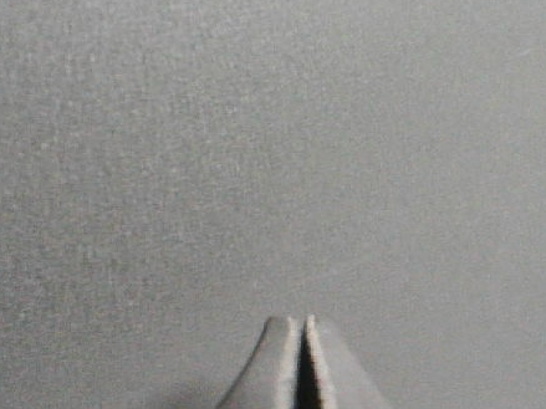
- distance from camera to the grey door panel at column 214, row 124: 15.8 cm
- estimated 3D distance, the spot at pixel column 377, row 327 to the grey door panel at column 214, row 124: 8.9 cm
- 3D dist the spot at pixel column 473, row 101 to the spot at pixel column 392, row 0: 5.0 cm
